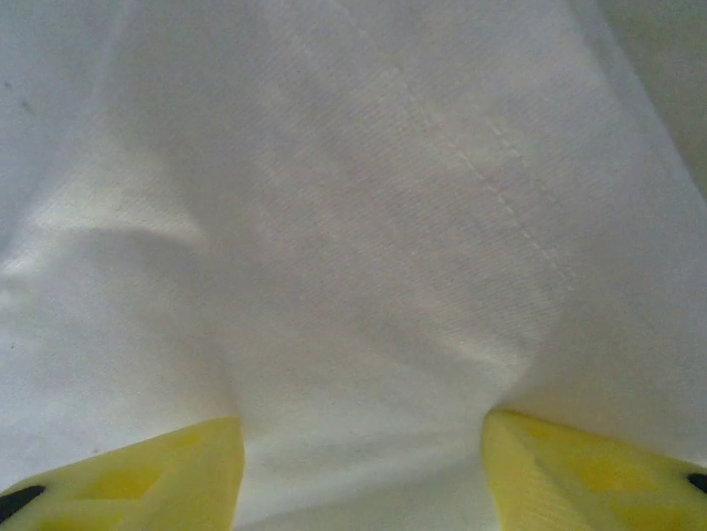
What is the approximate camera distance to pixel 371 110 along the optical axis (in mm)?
66

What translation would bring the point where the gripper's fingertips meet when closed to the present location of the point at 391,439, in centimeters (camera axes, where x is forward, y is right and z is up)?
(0.4, 0.6, -0.3)

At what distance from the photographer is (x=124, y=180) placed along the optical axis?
7.6 centimetres

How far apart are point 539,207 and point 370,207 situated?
0.091ft

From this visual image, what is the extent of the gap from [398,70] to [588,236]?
4.1cm

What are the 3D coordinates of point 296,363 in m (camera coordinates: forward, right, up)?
(0.090, -0.013, -0.020)

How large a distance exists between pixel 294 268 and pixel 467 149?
0.037m

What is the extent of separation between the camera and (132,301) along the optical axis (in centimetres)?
8.7

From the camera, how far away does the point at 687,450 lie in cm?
8.9

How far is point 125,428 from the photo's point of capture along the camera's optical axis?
10.5 cm

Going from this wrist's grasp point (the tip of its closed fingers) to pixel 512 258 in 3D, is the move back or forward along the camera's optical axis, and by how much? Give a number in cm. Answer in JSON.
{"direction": "back", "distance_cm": 1.9}

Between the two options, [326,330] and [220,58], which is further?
[326,330]

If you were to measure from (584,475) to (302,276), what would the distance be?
59 mm

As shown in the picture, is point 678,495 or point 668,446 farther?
point 668,446

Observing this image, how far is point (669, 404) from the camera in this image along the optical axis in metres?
0.085

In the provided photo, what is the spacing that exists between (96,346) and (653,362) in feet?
0.375

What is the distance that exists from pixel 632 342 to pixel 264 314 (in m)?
0.070

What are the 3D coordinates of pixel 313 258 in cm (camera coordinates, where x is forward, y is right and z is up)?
(7.8, -0.8, 0.1)

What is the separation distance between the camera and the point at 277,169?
7.2 centimetres

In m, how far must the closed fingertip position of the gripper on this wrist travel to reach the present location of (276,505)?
0.040

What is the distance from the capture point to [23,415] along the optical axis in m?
0.107

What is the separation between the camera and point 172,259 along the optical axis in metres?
0.082

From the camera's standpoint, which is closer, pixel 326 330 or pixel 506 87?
pixel 506 87

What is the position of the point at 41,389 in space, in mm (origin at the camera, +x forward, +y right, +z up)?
(102, -76, -30)

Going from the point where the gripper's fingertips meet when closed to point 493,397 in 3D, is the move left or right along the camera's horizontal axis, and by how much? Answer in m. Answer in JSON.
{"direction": "right", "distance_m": 0.026}
